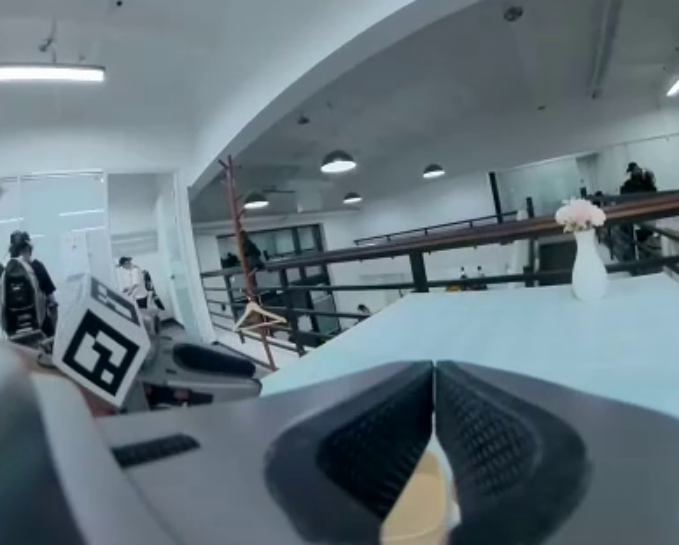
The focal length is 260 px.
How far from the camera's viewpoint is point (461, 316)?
0.740m

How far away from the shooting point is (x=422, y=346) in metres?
0.639

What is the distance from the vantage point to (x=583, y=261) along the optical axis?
507 millimetres

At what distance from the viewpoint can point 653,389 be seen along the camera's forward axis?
19.3 cm

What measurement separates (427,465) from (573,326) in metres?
0.461

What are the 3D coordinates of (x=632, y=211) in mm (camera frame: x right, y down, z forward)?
(941, -171, 498)

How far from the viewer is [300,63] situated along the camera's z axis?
1.504 metres

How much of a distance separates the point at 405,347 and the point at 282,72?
1987 millimetres

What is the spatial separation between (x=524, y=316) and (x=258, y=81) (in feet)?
8.074

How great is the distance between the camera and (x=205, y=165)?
2.984 metres

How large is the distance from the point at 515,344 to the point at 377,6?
5.482ft

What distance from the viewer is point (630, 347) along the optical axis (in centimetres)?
28.7

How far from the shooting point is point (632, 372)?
24.4 cm

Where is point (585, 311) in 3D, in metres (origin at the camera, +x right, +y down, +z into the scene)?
(0.595, 0.126, 0.476)

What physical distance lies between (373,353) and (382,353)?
2.7 cm

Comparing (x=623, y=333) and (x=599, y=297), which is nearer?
(x=623, y=333)

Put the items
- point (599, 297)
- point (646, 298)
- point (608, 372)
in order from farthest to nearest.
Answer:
point (599, 297)
point (646, 298)
point (608, 372)

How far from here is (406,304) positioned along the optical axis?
102.4 cm

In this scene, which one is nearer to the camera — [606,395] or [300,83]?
[606,395]

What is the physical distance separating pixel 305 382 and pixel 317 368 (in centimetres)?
6.4

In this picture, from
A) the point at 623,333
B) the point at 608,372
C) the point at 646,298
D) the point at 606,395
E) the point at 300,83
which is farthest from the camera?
the point at 300,83

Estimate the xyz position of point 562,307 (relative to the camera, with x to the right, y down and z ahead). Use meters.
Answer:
(0.578, 0.119, 0.542)
